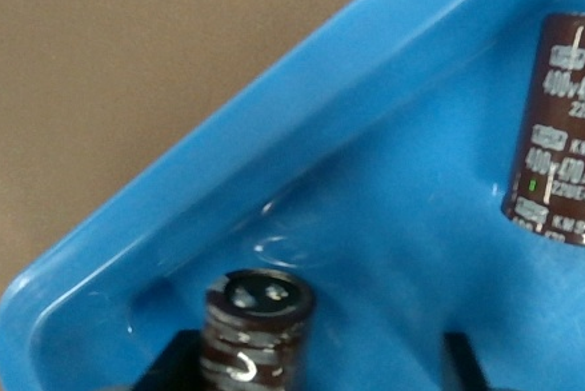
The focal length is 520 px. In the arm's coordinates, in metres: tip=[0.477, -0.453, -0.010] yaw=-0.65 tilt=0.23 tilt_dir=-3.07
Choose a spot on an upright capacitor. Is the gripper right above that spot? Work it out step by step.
Upright capacitor: pixel (253, 383)
Going straight down, the gripper lands at: (320, 369)
Error right in the picture ~ -0.009 m
Error up in the picture ~ 0.017 m (as if seen from straight overhead; perspective puts the point's pixel below the landing spot)
Picture right, in the arm's axes = (cos(yaw), sin(yaw)) = (cos(-0.65), sin(-0.65)) = (0.796, -0.605)
Picture up, in the arm's axes = (-sin(yaw), cos(yaw)) = (0.605, 0.796)
Move = error right * picture right + error up * picture up = -0.009 * (0.796, -0.605) + 0.017 * (0.605, 0.796) = (0.003, 0.019) m
New position = tip + move = (0.477, -0.453) + (0.003, 0.019) = (0.480, -0.434) m
Distance to move = sqrt(0.003**2 + 0.019**2) = 0.019 m
Lined up (within 0.02 m)? 0.019 < 0.02, so yes
